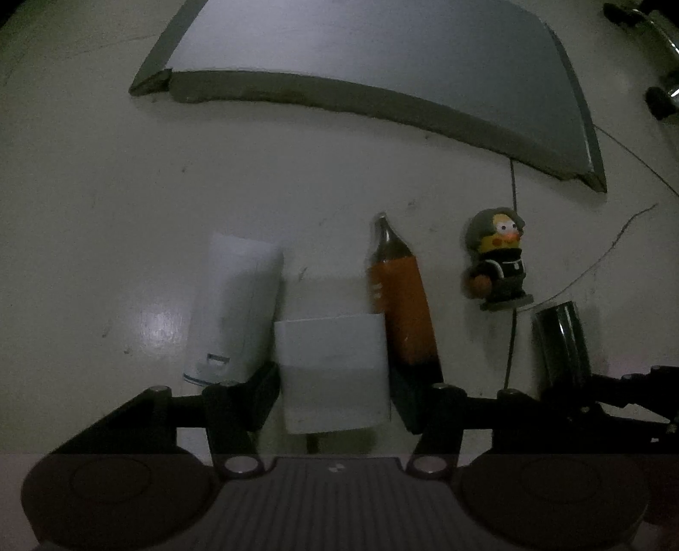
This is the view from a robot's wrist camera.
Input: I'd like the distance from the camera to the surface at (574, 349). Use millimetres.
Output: 152 mm
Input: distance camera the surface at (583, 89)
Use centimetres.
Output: 25.1 cm
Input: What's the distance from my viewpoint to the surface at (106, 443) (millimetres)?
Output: 56 mm
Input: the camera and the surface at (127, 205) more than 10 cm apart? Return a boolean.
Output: true
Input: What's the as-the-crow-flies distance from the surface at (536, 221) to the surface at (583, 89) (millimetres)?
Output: 242 mm
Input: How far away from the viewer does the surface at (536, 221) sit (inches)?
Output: 7.7 in
